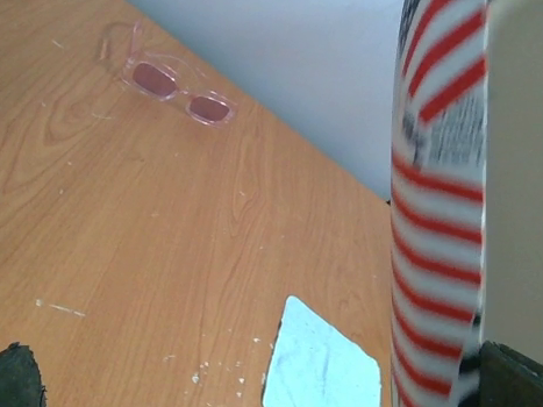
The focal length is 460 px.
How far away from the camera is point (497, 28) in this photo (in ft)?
0.404

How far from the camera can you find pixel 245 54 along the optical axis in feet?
2.391

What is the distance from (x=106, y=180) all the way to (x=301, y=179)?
320 millimetres

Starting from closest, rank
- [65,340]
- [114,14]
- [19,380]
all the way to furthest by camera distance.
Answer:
[19,380] < [65,340] < [114,14]

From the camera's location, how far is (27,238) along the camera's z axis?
1.028 ft

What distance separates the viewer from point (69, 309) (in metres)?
0.301

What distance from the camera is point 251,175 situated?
572mm

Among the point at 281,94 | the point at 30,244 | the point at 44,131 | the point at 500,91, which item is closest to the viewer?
the point at 500,91

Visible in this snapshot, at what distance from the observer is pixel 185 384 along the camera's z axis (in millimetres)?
326

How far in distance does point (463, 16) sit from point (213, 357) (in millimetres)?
328

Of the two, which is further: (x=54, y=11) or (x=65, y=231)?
(x=54, y=11)

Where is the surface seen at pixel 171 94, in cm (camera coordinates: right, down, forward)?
(-12.1, -13.1, 54.6)

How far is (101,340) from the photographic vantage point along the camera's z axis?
0.997 ft

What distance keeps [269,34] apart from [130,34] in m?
0.220

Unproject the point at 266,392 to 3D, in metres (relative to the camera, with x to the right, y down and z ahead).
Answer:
(-0.004, 0.155, 0.371)

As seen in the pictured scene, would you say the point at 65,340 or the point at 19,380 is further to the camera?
the point at 65,340

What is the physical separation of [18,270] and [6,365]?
9.76 inches

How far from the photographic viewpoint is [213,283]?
410 mm

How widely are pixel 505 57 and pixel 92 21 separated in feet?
1.776

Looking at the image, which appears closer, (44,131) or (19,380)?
(19,380)

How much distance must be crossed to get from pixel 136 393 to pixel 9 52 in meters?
0.335

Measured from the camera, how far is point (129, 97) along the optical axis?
1.650 ft

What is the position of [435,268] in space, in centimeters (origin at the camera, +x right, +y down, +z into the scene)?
(3.2, 1.3, 9.2)
